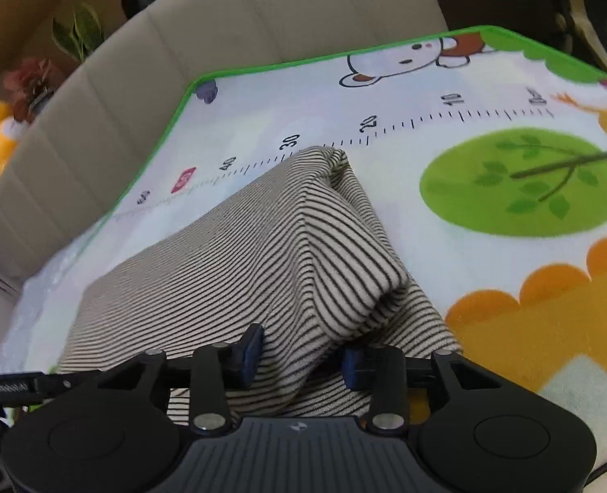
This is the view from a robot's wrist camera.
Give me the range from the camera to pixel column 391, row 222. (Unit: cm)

That's 19 cm.

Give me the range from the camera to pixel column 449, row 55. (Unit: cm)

That's 36 cm.

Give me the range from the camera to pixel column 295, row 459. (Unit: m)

Pixel column 295, row 459 sits about 0.04 m away.

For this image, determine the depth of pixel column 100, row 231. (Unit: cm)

About 48 cm from the camera.

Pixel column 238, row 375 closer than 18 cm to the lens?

Yes.

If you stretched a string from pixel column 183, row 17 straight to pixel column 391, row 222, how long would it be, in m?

Straight line: 0.55 m.

